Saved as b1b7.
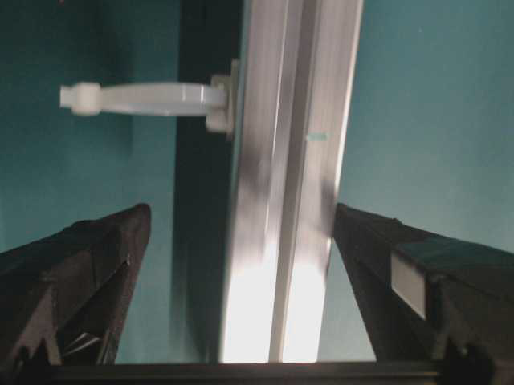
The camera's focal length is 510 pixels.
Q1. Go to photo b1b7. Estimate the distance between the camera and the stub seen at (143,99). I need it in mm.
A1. 137

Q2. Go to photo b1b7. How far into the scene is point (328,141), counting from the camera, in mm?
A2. 136

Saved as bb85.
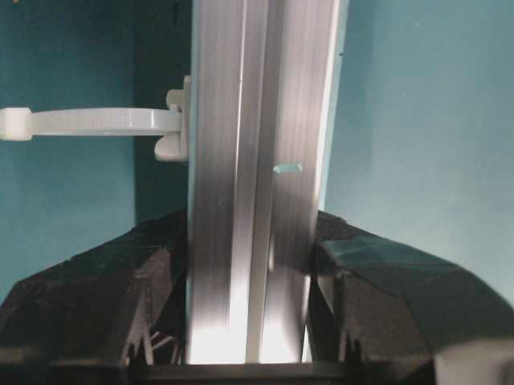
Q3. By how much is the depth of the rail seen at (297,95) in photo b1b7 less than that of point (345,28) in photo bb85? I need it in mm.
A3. 27

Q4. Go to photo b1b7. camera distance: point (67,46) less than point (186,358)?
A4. yes

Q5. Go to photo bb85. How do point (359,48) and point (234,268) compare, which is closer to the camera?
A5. point (234,268)

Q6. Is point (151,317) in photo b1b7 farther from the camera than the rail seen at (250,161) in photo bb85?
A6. yes

